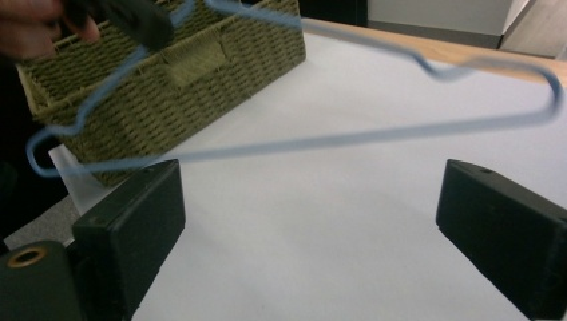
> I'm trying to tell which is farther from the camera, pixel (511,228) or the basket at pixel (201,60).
The farther one is the basket at pixel (201,60).
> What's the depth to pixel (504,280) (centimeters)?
Roughly 7.1 cm from the viewpoint.
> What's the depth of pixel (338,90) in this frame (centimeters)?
The depth is 43.2 cm.
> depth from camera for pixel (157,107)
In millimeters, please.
Roughly 377 mm from the viewpoint.
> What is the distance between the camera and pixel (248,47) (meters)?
It's 0.431 m away.
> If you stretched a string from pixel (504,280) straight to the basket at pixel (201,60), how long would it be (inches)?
It comes to 15.7 in.
